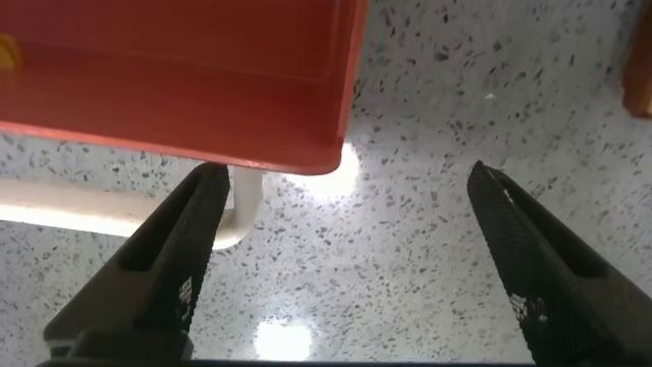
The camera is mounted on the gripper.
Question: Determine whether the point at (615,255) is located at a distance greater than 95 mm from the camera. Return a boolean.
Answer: true

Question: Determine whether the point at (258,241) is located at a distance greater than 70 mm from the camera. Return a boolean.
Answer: true

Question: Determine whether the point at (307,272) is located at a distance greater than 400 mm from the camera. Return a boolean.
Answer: false

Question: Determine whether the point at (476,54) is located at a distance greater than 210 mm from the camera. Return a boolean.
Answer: false

